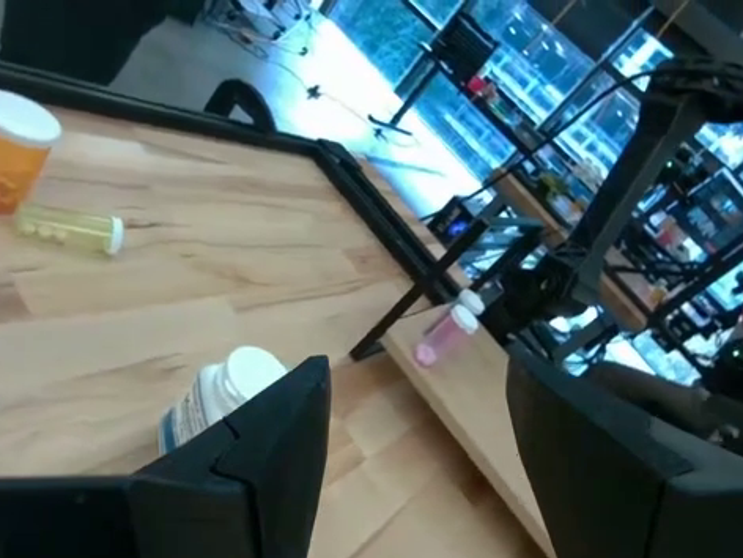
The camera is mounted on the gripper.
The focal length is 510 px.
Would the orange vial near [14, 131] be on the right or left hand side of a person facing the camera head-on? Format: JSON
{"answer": "right"}

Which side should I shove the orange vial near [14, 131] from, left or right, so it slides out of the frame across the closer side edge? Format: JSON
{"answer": "right"}

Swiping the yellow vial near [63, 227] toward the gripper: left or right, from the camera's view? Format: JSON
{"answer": "right"}

